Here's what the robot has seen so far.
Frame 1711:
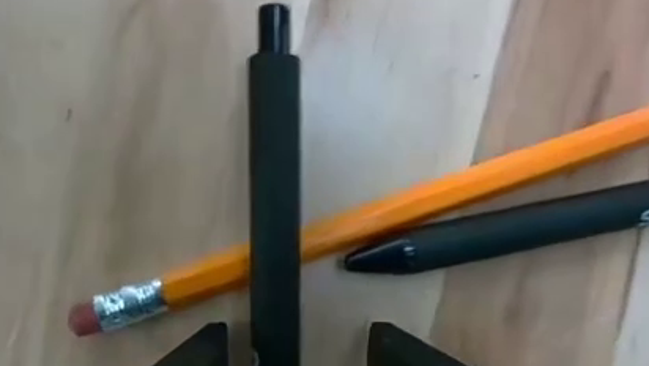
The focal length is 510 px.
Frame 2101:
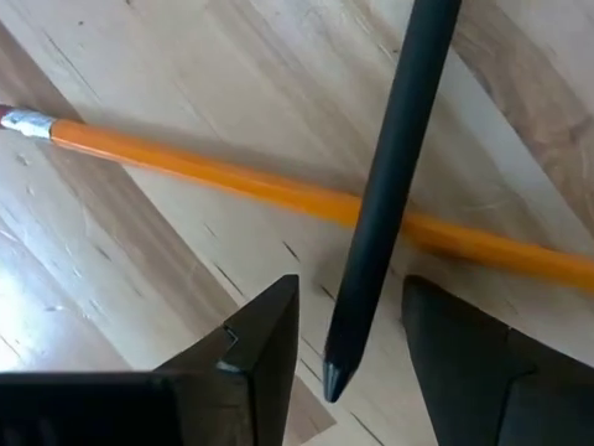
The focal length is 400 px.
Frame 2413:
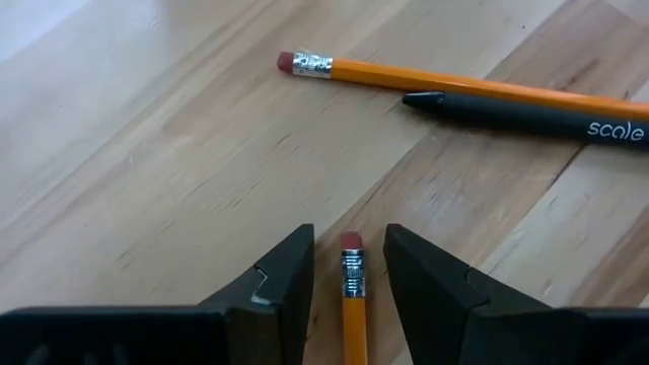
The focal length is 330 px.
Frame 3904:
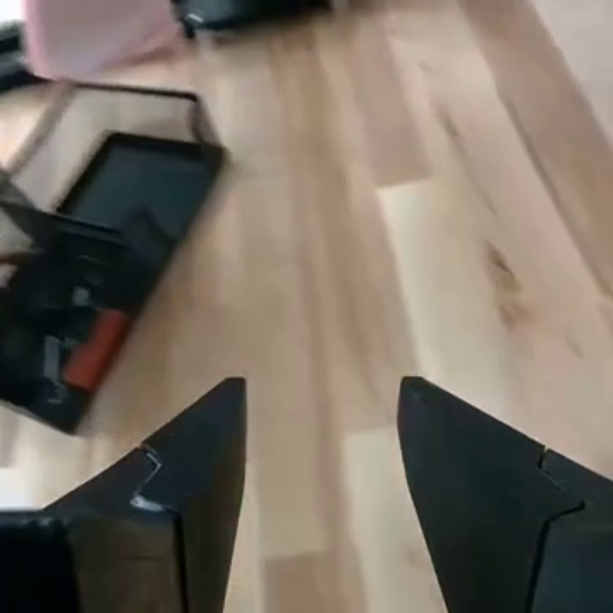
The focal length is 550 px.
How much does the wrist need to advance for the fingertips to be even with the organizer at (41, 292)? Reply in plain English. For the fingertips to be even with the organizer at (41, 292), the arm must advance 212 millimeters.
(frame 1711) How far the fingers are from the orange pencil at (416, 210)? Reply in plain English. Measured from the fingertips, the orange pencil at (416, 210) is 37 millimeters away.
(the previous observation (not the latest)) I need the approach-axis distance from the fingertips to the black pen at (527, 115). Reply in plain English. Counting only the direction the gripper points, the black pen at (527, 115) is ahead of the jaw tips by 16 millimeters.
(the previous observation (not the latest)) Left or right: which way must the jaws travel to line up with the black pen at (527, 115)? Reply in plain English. The side of the gripper that the black pen at (527, 115) is on is the right.
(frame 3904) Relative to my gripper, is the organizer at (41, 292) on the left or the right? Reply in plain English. The lateral correction needed for the organizer at (41, 292) is to the left.
